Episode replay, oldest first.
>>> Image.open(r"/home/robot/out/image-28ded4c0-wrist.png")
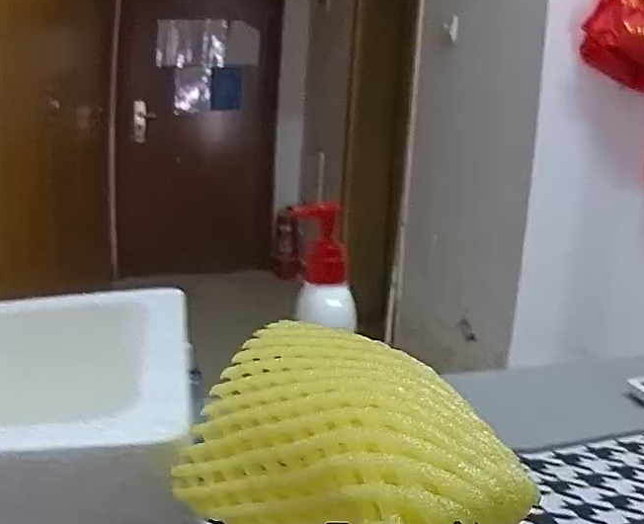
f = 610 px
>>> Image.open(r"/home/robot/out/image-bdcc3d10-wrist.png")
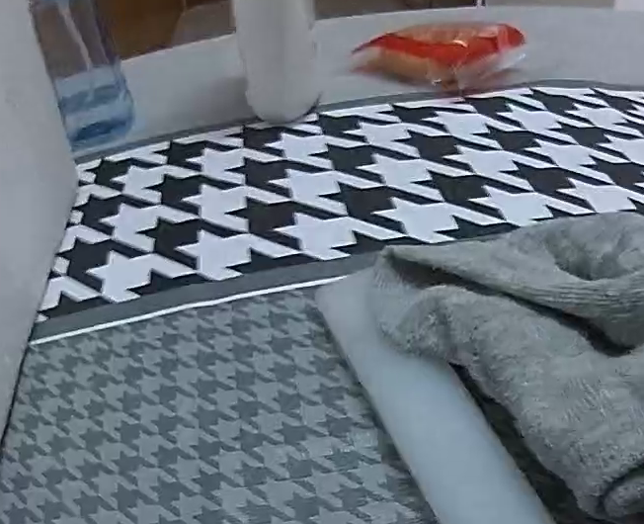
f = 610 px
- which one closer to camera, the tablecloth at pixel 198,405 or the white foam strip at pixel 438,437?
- the white foam strip
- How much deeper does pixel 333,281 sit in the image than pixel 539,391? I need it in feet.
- around 0.2 feet
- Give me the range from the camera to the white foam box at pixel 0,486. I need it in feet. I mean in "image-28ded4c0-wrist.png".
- around 0.6 feet
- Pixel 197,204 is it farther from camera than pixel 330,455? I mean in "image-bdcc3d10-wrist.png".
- yes
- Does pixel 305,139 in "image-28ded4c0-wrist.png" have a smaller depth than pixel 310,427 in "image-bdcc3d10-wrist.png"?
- no
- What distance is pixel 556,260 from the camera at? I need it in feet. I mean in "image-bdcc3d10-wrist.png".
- around 0.6 feet
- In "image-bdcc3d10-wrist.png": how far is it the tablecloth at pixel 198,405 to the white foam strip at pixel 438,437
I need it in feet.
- around 0.2 feet
